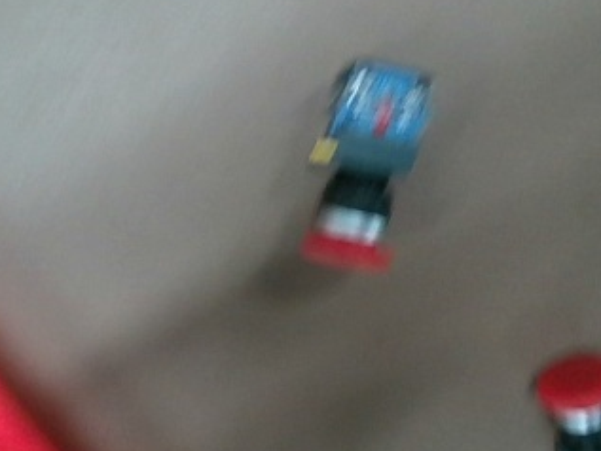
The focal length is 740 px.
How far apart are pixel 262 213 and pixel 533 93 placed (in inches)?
5.10

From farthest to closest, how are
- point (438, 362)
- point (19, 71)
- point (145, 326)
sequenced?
1. point (438, 362)
2. point (145, 326)
3. point (19, 71)

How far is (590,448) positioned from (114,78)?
0.865 feet

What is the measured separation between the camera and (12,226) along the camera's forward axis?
30.0cm

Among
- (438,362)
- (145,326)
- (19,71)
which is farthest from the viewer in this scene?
(438,362)

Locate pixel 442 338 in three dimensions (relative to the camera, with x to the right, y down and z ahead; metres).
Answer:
(0.065, 0.052, 0.338)

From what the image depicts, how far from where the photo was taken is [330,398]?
335mm

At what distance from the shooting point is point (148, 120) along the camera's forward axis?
30.2 cm

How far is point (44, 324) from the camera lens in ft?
1.01

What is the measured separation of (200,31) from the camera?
0.982 ft

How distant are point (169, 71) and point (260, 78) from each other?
0.04 m

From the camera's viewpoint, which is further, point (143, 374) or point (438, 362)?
point (438, 362)

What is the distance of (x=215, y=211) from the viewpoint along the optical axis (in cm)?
31.2

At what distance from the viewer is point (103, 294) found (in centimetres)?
31.0

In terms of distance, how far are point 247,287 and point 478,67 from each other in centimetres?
13.8

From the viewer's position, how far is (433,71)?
0.32m

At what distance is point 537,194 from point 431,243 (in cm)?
5.3

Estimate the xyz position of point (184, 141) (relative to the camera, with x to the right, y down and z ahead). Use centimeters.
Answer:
(-4.8, -3.5, 30.5)

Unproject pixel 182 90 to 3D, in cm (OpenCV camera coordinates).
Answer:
(-4.8, -5.5, 30.2)

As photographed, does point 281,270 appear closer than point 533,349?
Yes

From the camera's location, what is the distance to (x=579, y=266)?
34.3 centimetres

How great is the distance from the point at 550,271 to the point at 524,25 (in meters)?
0.11

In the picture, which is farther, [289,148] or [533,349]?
[533,349]
